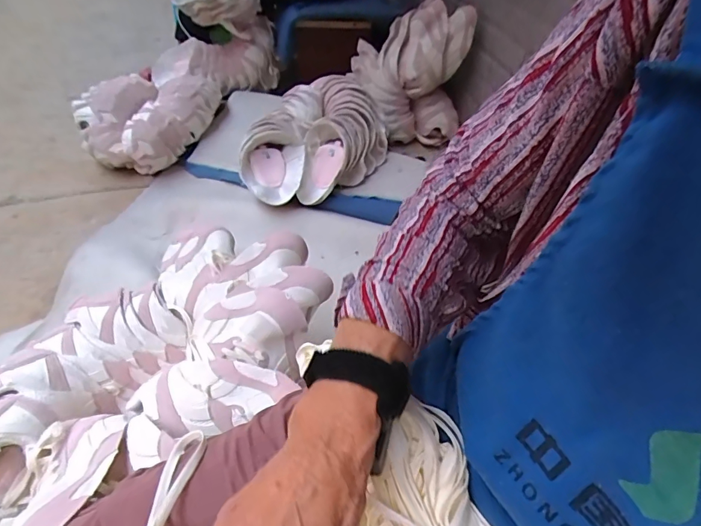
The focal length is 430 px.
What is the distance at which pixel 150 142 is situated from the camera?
1131 mm

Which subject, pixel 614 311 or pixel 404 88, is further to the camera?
pixel 404 88

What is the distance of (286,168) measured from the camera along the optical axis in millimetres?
1106

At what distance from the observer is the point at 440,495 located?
29.9 cm

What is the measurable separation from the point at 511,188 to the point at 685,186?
105 mm

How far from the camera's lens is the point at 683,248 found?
0.570 feet

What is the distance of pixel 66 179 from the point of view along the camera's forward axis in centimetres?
123.6

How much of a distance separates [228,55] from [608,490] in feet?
5.264

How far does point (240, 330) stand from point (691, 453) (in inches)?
20.46

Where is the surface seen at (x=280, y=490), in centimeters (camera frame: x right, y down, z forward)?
(-3.6, 11.8, 22.3)

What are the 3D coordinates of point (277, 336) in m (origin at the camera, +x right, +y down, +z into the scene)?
(-0.101, 0.101, 0.595)

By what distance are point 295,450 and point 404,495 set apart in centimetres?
10.9

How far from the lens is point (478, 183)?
0.285 m

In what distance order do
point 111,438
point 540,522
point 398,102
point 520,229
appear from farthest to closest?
point 398,102
point 111,438
point 520,229
point 540,522

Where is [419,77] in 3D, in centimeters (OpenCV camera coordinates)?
(19.4, -52.0, 121.0)

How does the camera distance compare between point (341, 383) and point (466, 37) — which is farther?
point (466, 37)

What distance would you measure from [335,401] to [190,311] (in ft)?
1.658

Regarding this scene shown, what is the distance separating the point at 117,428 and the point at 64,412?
3.98 inches

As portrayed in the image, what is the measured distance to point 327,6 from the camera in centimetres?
138.1

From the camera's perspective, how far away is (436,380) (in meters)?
0.361

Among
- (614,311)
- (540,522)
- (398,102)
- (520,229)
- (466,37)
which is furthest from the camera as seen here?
(398,102)

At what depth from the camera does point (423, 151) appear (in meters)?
1.350

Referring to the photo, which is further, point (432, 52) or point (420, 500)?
point (432, 52)
